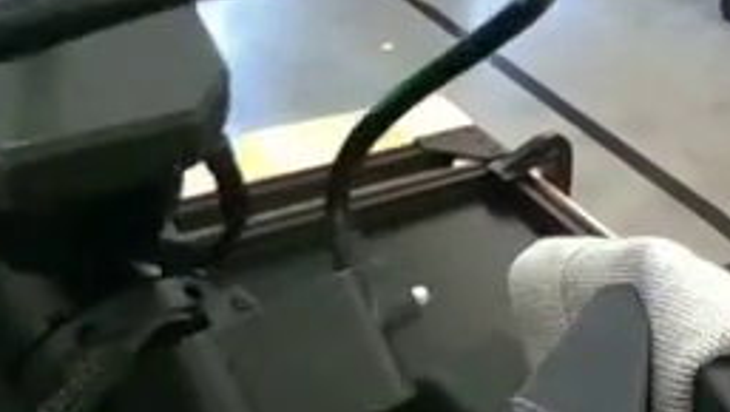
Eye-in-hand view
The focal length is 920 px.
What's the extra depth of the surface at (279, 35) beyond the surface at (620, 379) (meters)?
about 3.19 m

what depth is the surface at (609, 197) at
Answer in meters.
about 2.30 m

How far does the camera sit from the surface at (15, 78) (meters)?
about 0.20 m

